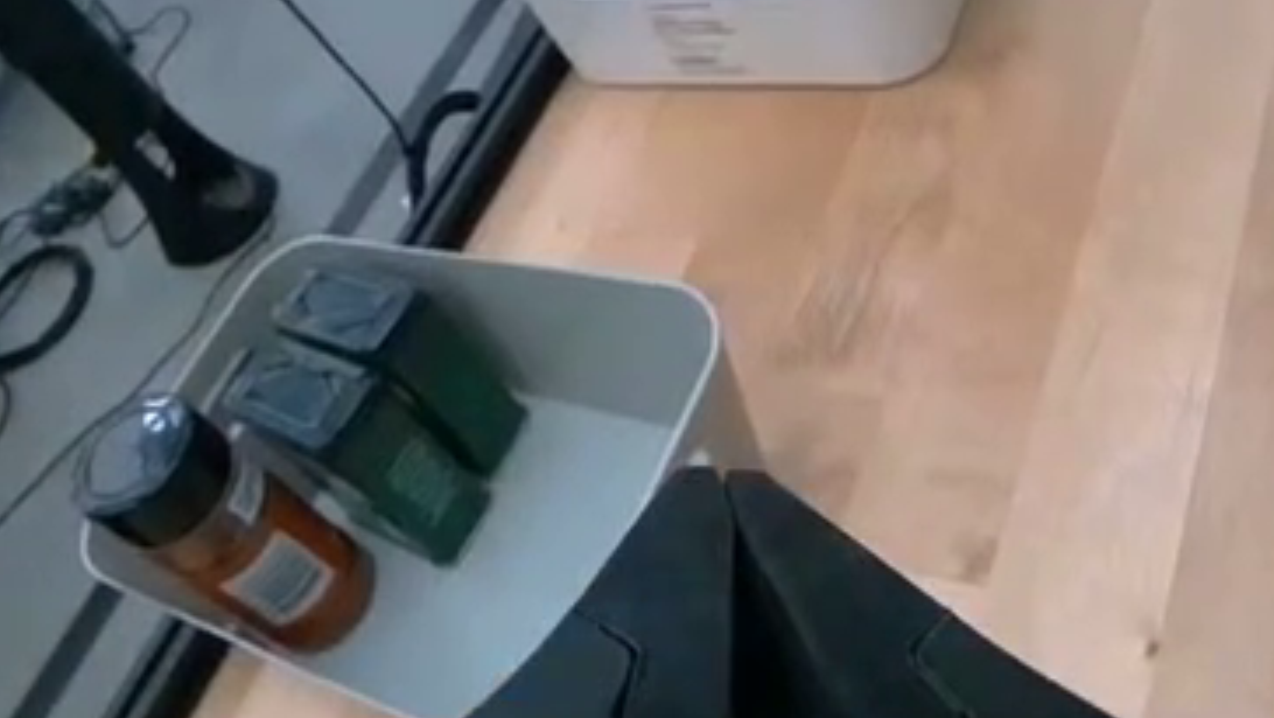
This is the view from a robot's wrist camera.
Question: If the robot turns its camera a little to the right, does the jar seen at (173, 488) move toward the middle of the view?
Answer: No

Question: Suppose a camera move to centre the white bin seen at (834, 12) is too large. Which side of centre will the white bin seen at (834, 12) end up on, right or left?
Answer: Left

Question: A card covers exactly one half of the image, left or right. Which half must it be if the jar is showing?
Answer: Right

